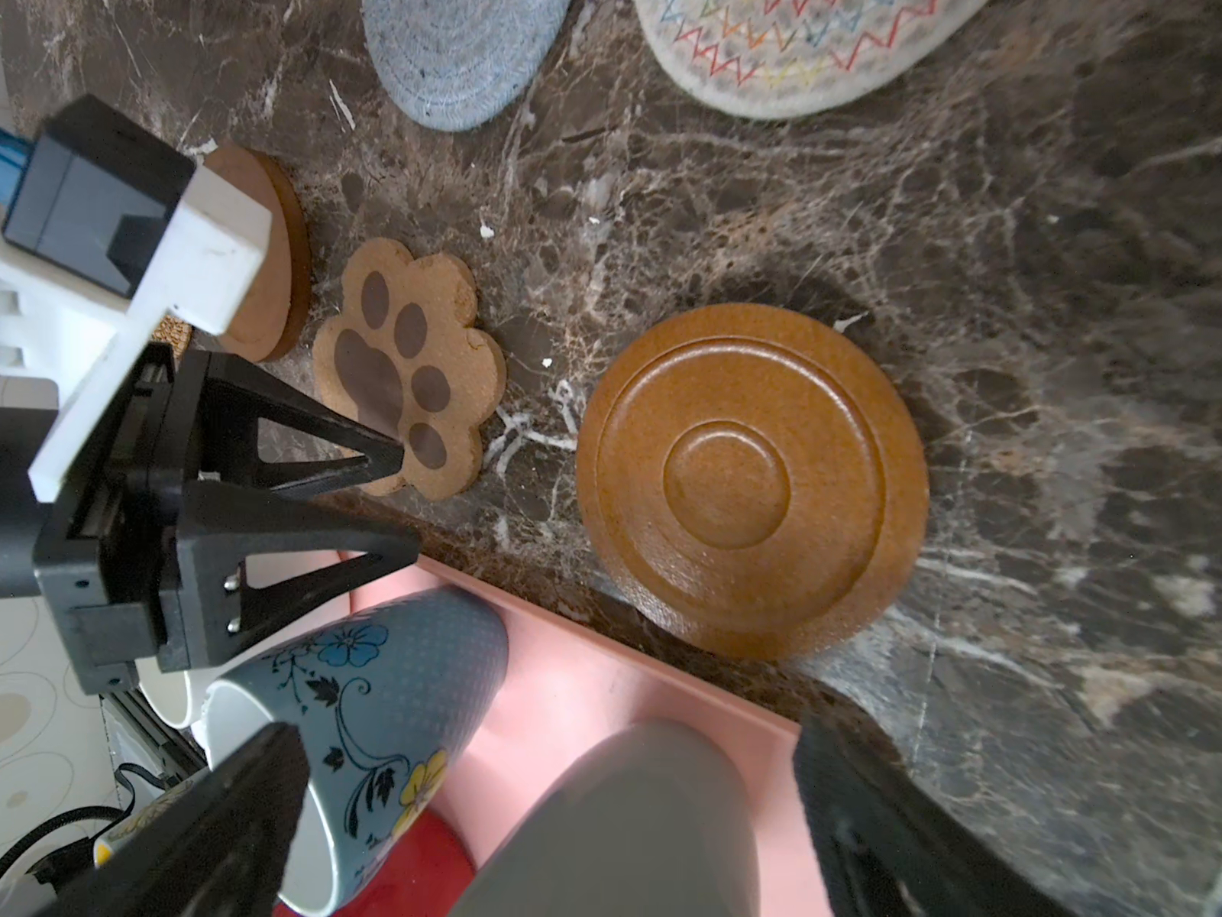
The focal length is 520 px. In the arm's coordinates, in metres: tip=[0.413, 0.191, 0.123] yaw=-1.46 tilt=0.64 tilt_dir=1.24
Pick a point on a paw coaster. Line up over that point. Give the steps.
Paw coaster: pixel (411, 371)
Spot straight below the gripper: (707, 559)
Offset right in the image ~ -0.141 m
Offset up in the image ~ 0.055 m
Image right, in the arm's axes = (cos(yaw), sin(yaw)) = (cos(-1.46), sin(-1.46)) = (0.111, -0.994)
Image up, in the arm's axes = (-sin(yaw), cos(yaw)) = (0.994, 0.111)
Move = offset right * image right + offset up * image up = -0.141 * (0.111, -0.994) + 0.055 * (0.994, 0.111) = (0.039, 0.146) m
Goal = tip + move = (0.413, 0.191) + (0.039, 0.146) = (0.452, 0.337) m
Distance to move = sqrt(0.039**2 + 0.146**2) = 0.151 m
Already lined up (within 0.02 m)? 0.151 >= 0.02, so no
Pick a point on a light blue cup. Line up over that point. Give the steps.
Light blue cup: pixel (386, 685)
Spot straight below the gripper: (707, 559)
Offset right in the image ~ -0.089 m
Offset up in the image ~ -0.042 m
Image right, in the arm's axes = (cos(yaw), sin(yaw)) = (cos(-1.46), sin(-1.46)) = (0.111, -0.994)
Image up, in the arm's axes = (-sin(yaw), cos(yaw)) = (0.994, 0.111)
Move = offset right * image right + offset up * image up = -0.089 * (0.111, -0.994) + (-0.042) * (0.994, 0.111) = (-0.052, 0.084) m
Goal = tip + move = (0.413, 0.191) + (-0.052, 0.084) = (0.361, 0.275) m
Distance to move = sqrt((-0.052)**2 + 0.084**2) = 0.099 m
Already lined up (within 0.02 m)? 0.099 >= 0.02, so no
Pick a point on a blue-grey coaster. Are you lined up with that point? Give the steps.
Blue-grey coaster: pixel (457, 55)
Spot straight below the gripper: (707, 559)
Offset right in the image ~ -0.104 m
Offset up in the image ~ 0.168 m
Image right, in the arm's axes = (cos(yaw), sin(yaw)) = (cos(-1.46), sin(-1.46)) = (0.111, -0.994)
Image up, in the arm's axes = (-sin(yaw), cos(yaw)) = (0.994, 0.111)
Move = offset right * image right + offset up * image up = -0.104 * (0.111, -0.994) + 0.168 * (0.994, 0.111) = (0.155, 0.122) m
Goal = tip + move = (0.413, 0.191) + (0.155, 0.122) = (0.568, 0.313) m
Distance to move = sqrt(0.155**2 + 0.122**2) = 0.197 m
Lined up (within 0.02 m)? 0.197 >= 0.02, so no
